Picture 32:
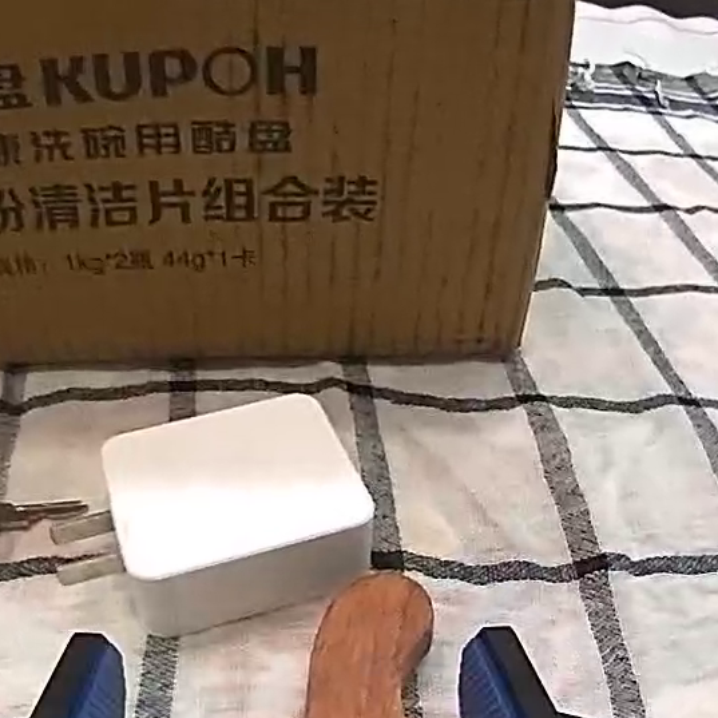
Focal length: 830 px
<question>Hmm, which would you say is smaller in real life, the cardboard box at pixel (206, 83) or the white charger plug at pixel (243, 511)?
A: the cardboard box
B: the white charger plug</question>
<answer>B: the white charger plug</answer>
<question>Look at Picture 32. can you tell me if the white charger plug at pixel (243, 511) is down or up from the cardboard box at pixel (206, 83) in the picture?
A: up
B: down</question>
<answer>B: down</answer>
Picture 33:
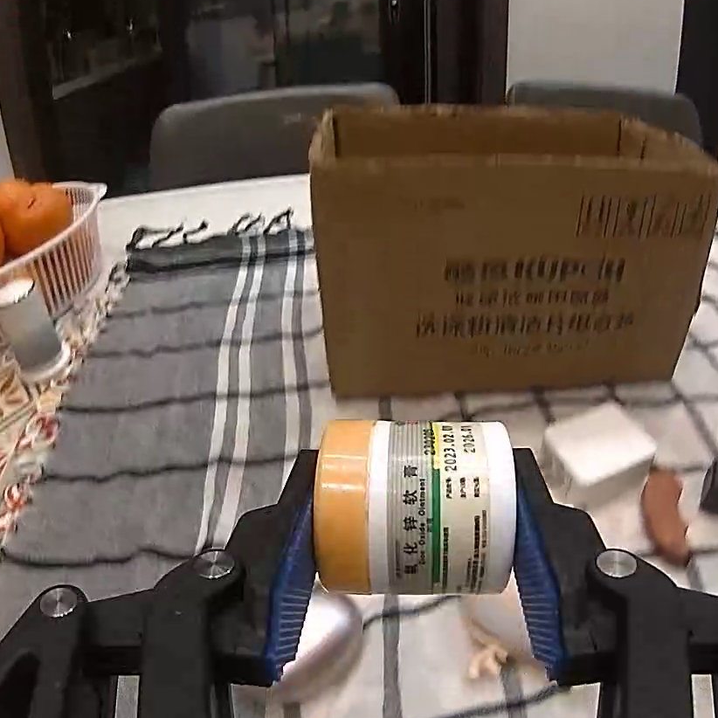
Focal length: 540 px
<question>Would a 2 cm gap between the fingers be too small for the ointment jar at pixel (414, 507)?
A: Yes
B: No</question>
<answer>A: Yes</answer>
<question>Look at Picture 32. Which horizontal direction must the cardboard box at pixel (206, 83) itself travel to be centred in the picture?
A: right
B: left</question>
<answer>A: right</answer>
